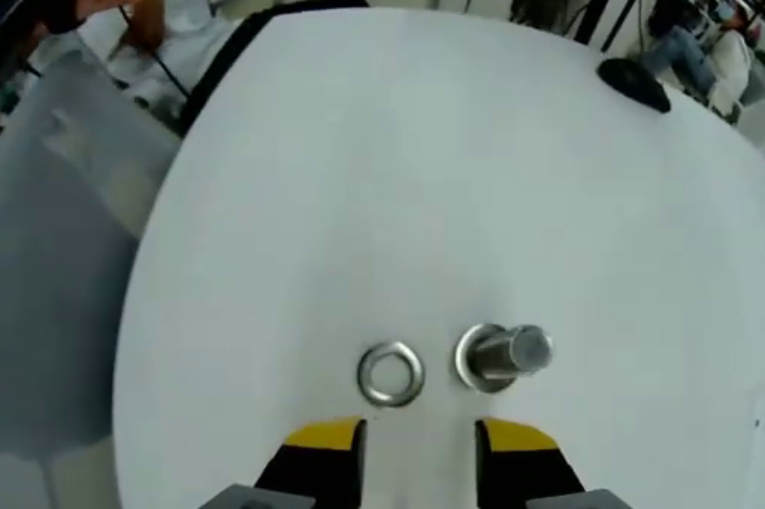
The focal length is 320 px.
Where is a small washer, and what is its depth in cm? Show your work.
Position in the image: (399, 350)
Edges: (357, 374), (423, 374)
Span in pixels = 423 - 357 = 66 px
Actual span ≈ 3.5 cm
Distance from the camera = focal length * actual span / span in pixels = 320 * 3.5 / 66 = 17.0 cm
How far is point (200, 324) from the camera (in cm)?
16.6
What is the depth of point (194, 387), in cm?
15.4
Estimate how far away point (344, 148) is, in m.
0.207
